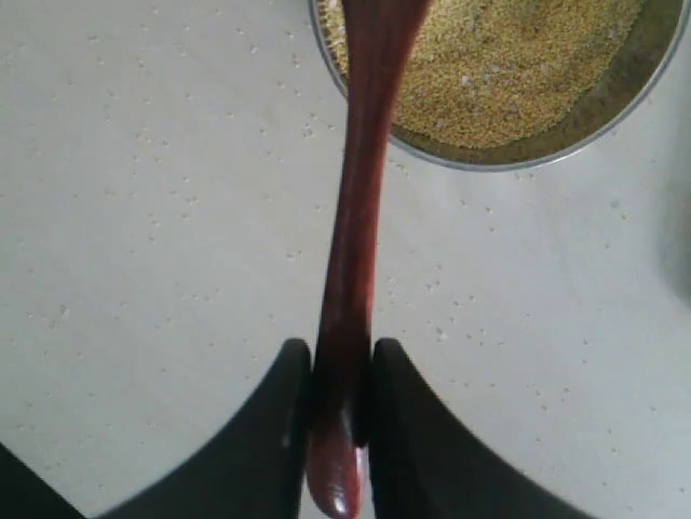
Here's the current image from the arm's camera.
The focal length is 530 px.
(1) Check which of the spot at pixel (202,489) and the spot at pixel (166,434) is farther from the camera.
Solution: the spot at pixel (166,434)
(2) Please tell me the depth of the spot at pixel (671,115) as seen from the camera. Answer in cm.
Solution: 26.5 cm
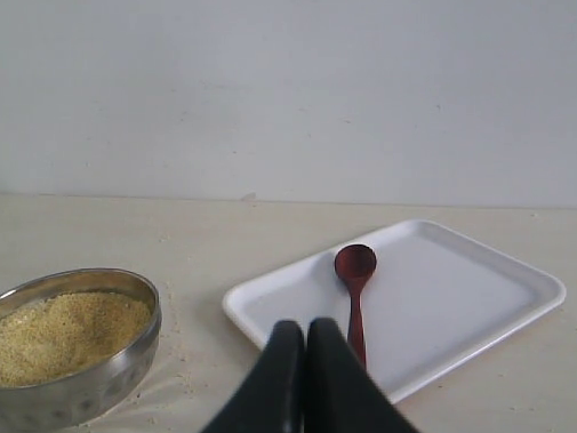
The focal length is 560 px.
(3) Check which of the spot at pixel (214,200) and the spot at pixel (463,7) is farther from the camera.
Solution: the spot at pixel (214,200)
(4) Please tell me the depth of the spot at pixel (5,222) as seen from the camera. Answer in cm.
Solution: 72.7 cm
